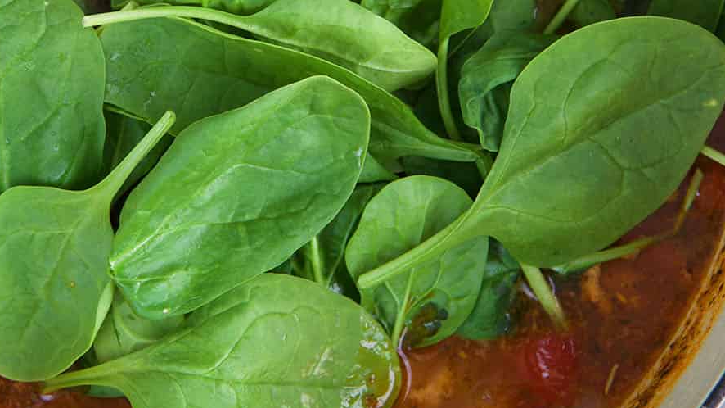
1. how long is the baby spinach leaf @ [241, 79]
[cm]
Roughly 9.7 centimeters at its longest.
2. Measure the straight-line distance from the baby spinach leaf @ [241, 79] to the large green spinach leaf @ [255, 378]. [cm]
I'd say 7.3 centimeters.
